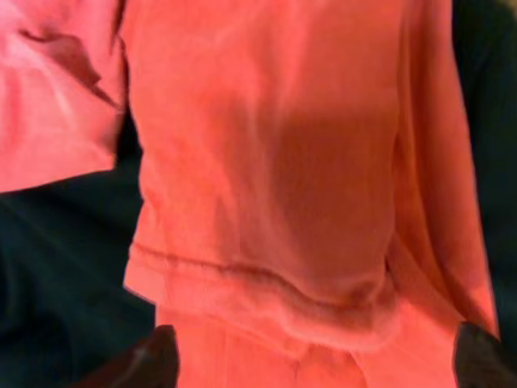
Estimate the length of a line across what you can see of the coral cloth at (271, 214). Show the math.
True span ~ 12.8 cm
Endpoints: (141, 216), (477, 212)
Span in the image = sqrt((477 - 141)**2 + (216 - 212)**2) = 336 px
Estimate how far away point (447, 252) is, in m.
0.148
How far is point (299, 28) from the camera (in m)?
0.125
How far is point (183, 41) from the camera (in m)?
0.130
